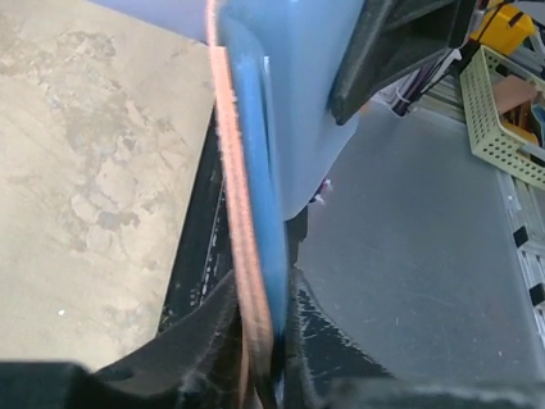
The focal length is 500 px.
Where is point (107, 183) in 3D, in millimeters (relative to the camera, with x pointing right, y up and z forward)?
(-204, 26, 625)

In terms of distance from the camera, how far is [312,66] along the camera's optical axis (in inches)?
5.75

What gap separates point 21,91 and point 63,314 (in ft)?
1.05

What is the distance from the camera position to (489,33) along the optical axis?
1054 mm

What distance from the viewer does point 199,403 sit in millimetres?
66

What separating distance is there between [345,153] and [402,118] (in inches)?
7.65

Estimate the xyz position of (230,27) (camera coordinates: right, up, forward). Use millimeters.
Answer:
(-9, 37, 103)

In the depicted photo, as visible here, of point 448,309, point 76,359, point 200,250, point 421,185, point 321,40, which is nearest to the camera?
point 321,40

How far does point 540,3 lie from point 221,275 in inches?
27.09

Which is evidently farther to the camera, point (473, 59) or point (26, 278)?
point (473, 59)

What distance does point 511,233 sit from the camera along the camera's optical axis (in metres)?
0.86

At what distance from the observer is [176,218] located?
63.3 cm

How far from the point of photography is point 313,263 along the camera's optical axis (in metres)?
0.66

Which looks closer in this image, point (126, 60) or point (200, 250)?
point (200, 250)

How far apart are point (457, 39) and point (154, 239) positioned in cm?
46.4

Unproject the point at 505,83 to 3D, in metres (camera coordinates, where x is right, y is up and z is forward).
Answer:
(0.470, 0.243, 0.976)

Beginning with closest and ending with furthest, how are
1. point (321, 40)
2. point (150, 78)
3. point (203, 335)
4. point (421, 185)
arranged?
point (203, 335), point (321, 40), point (150, 78), point (421, 185)

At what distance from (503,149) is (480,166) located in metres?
0.05

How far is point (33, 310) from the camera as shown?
1.661 ft

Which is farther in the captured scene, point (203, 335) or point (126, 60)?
point (126, 60)

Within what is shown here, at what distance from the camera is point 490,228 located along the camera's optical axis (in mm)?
841

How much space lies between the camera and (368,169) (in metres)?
0.81

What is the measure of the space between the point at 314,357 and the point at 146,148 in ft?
2.08
